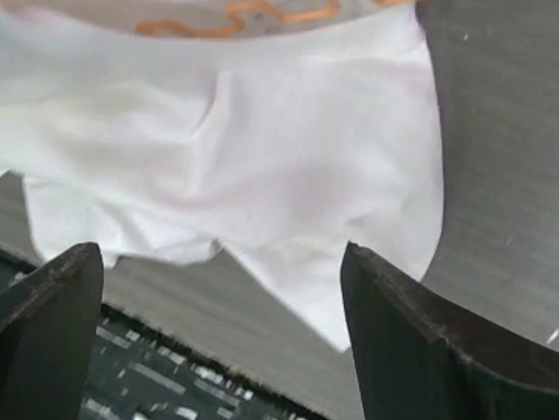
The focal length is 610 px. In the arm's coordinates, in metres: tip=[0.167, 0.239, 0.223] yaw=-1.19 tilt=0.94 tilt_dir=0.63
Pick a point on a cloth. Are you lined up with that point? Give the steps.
Cloth: pixel (273, 144)
Going straight down, the gripper lands at: (339, 227)
Gap right in the picture: about -0.036 m
Gap up in the picture: about 0.046 m
Picture right, in the arm's axes = (cos(yaw), sin(yaw)) = (cos(-1.19), sin(-1.19)) = (0.372, -0.928)
Picture up, in the arm's axes = (-sin(yaw), cos(yaw)) = (0.928, 0.372)
Move = gap right * picture right + gap up * picture up = -0.036 * (0.372, -0.928) + 0.046 * (0.928, 0.372) = (0.029, 0.051) m
New position = tip + move = (0.167, 0.239) + (0.029, 0.051) = (0.196, 0.290) m
Length of the move = sqrt(0.029^2 + 0.051^2) = 0.059 m
Lined up (within 0.02 m)? 0.059 >= 0.02, so no
